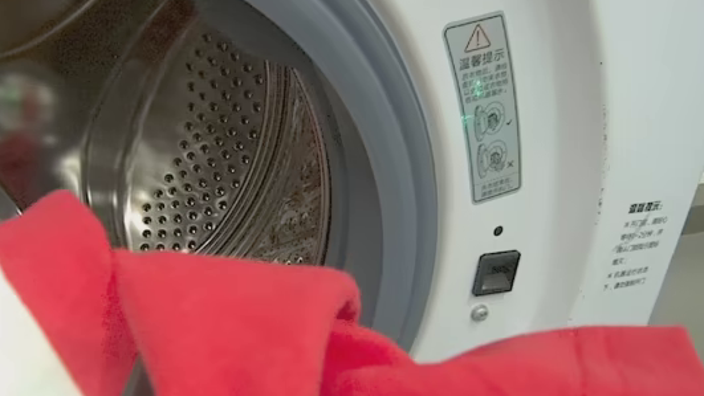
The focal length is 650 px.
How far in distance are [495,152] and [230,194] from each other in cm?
37.1

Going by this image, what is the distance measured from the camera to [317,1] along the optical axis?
0.722ft

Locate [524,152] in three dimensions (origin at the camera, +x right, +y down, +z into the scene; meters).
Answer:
(0.072, -0.019, 0.296)

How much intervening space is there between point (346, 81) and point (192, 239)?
0.414 m

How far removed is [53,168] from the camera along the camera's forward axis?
0.514 meters

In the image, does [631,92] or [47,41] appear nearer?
[631,92]

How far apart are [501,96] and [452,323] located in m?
0.110

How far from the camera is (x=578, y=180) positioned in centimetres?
30.4

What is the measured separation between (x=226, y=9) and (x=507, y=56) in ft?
0.368

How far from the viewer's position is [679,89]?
0.977 feet

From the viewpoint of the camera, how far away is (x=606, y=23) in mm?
265

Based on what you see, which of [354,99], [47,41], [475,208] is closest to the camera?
[354,99]

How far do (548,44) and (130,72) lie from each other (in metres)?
0.350

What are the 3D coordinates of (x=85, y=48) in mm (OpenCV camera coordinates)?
(-208, -119, 483)

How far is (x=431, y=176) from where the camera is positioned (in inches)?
10.85

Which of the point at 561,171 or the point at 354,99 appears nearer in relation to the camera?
the point at 354,99

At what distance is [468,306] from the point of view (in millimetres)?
320

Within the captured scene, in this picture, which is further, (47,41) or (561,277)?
(47,41)

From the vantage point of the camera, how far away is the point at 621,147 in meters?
0.296

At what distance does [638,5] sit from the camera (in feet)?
0.880

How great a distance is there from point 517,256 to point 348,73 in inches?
5.27

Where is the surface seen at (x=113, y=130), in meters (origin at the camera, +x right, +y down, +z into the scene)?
(-0.201, -0.057, 0.524)

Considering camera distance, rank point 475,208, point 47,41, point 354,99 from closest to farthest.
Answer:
point 354,99
point 475,208
point 47,41
